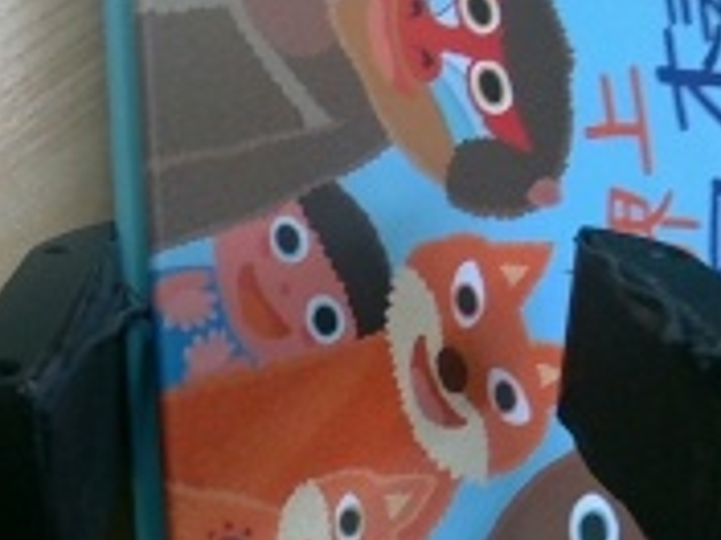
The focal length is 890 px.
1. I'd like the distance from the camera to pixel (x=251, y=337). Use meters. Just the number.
0.095
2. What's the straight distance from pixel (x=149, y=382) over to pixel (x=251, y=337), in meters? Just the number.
0.012
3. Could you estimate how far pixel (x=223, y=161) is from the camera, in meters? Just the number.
0.096
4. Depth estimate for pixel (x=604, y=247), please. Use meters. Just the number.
0.098
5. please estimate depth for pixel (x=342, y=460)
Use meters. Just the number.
0.099
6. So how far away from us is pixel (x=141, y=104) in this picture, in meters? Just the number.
0.092
